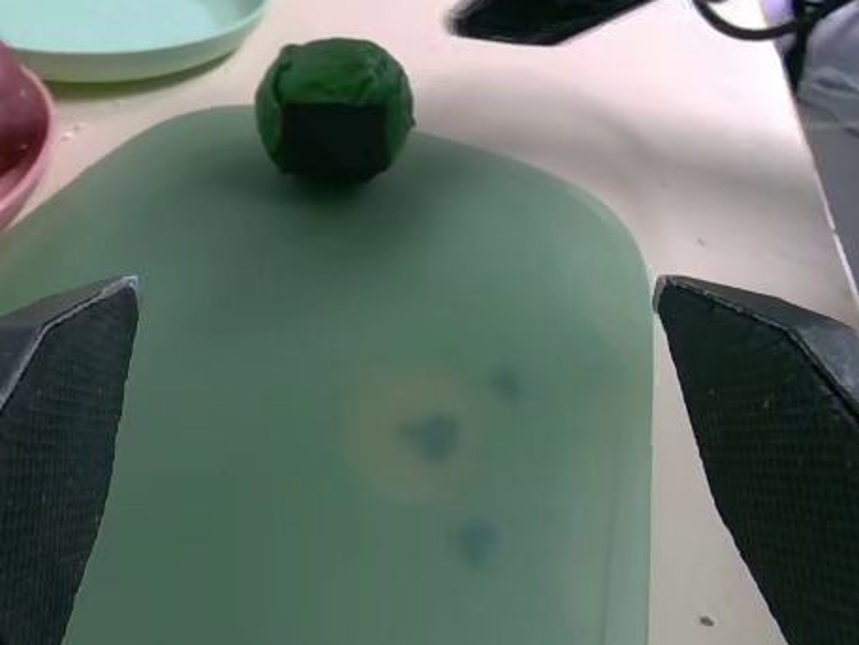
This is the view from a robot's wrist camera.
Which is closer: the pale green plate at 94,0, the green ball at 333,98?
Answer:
The green ball.
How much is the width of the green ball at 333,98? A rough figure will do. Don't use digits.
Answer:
Six centimetres.
